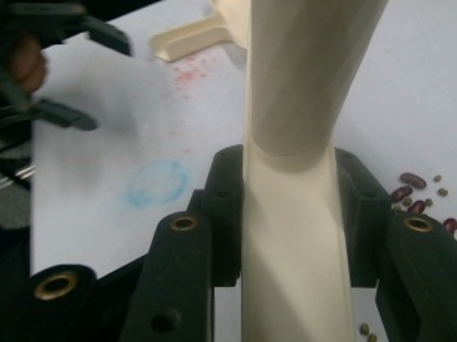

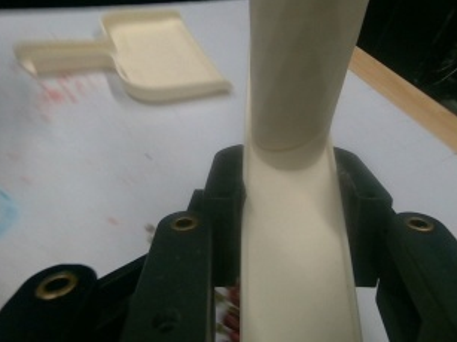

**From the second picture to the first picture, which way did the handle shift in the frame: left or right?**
right

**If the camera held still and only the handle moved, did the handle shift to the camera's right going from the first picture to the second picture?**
no

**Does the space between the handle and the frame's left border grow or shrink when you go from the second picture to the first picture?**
grow

